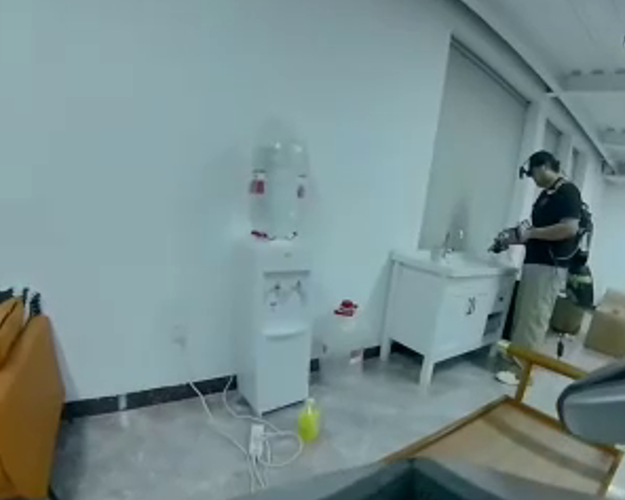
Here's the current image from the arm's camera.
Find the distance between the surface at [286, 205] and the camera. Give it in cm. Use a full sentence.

The camera is separated from the surface at [286, 205] by 150 centimeters.

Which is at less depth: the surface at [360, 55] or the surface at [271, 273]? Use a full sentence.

Of the surface at [360, 55] and the surface at [271, 273], the one in front from the camera's view is the surface at [271, 273].

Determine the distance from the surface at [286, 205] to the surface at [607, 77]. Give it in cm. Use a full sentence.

The 3D distance between the surface at [286, 205] and the surface at [607, 77] comes to 336 centimeters.

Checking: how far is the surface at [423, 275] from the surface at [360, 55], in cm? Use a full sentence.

In the real scene, the surface at [423, 275] and the surface at [360, 55] are separated by 137 centimeters, point to point.

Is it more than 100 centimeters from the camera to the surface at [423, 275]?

Yes.

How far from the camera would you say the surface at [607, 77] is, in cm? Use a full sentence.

Looking through the camera, the surface at [607, 77] is about 215 centimeters away.

